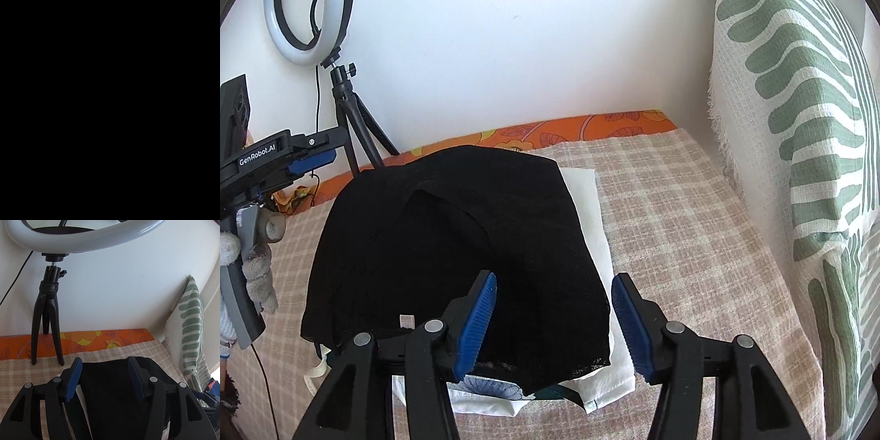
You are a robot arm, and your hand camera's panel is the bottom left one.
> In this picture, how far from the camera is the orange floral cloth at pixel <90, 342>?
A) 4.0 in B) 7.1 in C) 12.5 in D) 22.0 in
C) 12.5 in
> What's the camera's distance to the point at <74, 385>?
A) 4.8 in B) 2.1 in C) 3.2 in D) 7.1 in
C) 3.2 in
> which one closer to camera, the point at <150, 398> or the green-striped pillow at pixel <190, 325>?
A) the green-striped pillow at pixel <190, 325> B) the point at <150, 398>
B) the point at <150, 398>
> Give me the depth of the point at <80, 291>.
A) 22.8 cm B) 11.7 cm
A) 22.8 cm
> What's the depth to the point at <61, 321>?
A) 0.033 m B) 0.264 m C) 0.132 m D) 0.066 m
B) 0.264 m
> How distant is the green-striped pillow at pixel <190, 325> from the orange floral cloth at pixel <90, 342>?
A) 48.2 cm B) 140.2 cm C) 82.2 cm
A) 48.2 cm
